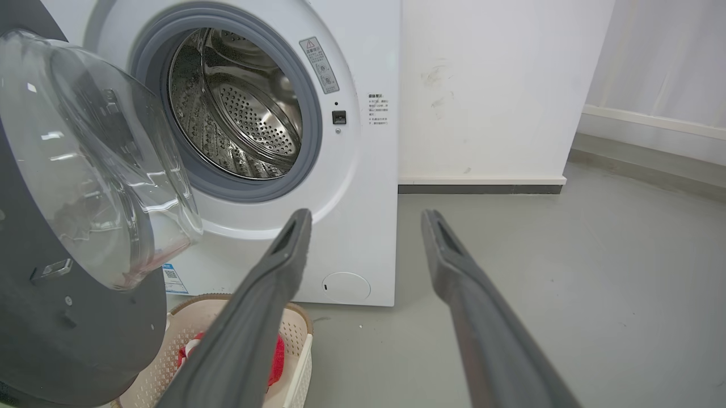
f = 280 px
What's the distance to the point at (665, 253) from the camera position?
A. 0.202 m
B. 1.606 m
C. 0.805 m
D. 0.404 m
C
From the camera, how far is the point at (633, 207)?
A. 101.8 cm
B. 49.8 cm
A
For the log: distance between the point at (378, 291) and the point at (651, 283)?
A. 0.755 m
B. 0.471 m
A
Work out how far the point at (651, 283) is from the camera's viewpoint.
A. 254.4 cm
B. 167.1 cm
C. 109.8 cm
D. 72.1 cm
D
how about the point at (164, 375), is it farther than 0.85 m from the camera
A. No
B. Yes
A
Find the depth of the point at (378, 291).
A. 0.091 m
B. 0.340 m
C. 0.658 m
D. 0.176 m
C
